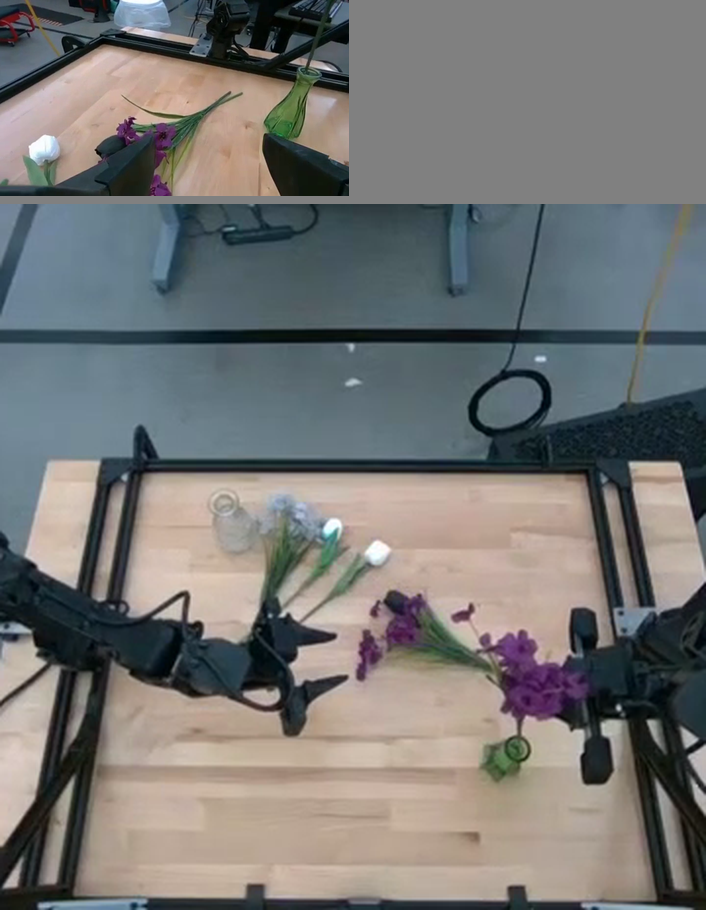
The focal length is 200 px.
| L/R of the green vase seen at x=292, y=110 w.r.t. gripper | right |
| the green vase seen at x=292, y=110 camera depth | 327 millimetres |
